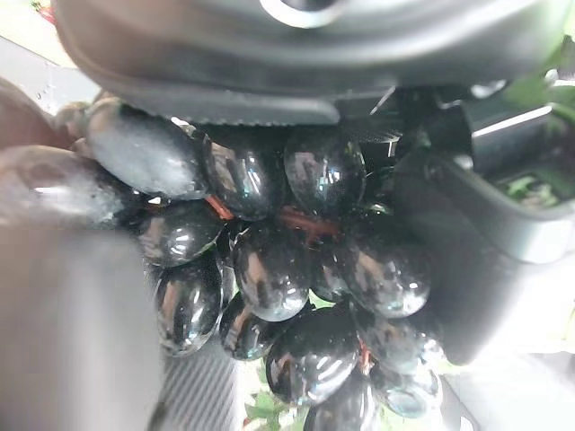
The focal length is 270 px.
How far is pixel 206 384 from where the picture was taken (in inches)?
3.93

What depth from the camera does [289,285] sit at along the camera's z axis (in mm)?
71

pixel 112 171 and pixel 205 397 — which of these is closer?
pixel 112 171

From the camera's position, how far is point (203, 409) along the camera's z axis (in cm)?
9.8

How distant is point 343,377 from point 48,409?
0.070 m

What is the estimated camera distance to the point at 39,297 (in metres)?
0.064

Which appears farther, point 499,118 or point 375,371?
point 375,371

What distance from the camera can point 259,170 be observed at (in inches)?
2.50

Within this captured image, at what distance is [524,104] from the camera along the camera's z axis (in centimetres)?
4.5

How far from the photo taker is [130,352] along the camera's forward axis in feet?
0.248

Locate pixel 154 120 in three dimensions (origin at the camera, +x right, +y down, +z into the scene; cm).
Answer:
(-3.3, -2.3, 6.1)

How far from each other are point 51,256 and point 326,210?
6.9 centimetres

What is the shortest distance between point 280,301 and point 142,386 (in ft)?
0.161

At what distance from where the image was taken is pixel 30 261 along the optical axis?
0.065 metres

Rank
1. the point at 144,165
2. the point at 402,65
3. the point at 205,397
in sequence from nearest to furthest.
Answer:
the point at 402,65 → the point at 144,165 → the point at 205,397

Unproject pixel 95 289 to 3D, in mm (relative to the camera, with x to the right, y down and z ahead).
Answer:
(-53, 17, 70)

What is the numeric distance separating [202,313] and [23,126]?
85 mm

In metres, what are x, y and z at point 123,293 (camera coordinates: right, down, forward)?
(-0.049, 0.019, 0.075)

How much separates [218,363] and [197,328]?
33 mm

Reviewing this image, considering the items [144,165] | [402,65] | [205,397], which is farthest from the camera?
[205,397]

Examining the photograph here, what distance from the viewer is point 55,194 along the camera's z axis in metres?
0.061
